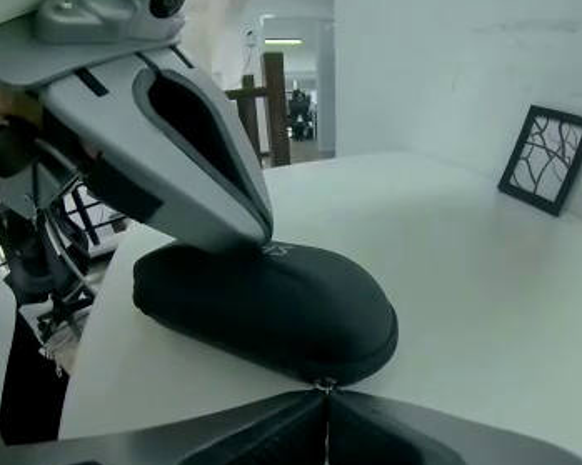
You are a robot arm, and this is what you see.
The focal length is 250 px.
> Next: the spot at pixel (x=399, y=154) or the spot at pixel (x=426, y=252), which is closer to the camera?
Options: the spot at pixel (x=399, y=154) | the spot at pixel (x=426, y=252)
the spot at pixel (x=426, y=252)
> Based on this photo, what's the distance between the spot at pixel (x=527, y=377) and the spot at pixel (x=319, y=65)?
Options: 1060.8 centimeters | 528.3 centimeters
528.3 centimeters
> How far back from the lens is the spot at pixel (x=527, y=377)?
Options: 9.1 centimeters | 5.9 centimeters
9.1 centimeters
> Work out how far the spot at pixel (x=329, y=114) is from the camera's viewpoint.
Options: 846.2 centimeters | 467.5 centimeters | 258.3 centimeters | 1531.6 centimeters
467.5 centimeters
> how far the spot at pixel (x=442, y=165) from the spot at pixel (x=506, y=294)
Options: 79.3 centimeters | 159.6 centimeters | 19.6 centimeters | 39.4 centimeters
39.4 centimeters
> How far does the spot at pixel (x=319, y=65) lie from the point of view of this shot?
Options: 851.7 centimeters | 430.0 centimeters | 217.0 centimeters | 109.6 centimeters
430.0 centimeters
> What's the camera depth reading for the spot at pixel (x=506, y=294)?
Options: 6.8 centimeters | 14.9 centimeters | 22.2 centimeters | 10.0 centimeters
14.9 centimeters
